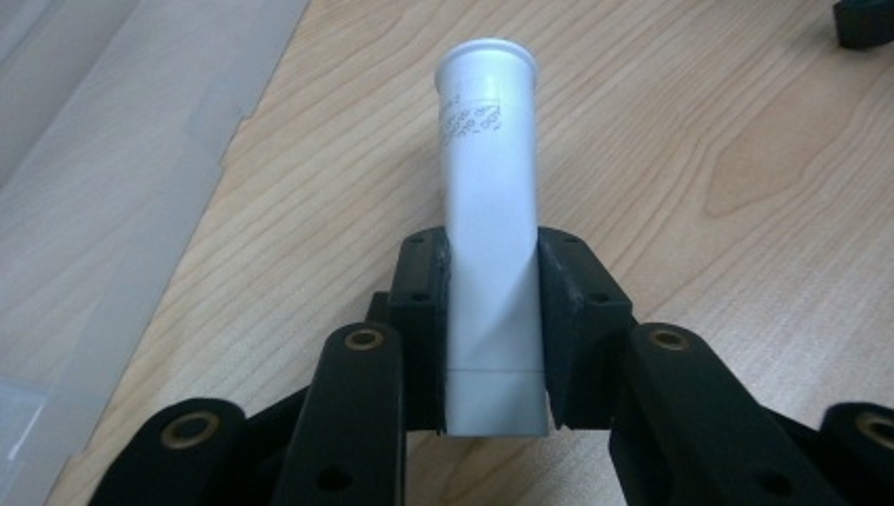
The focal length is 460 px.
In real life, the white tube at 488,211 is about 3 in long.
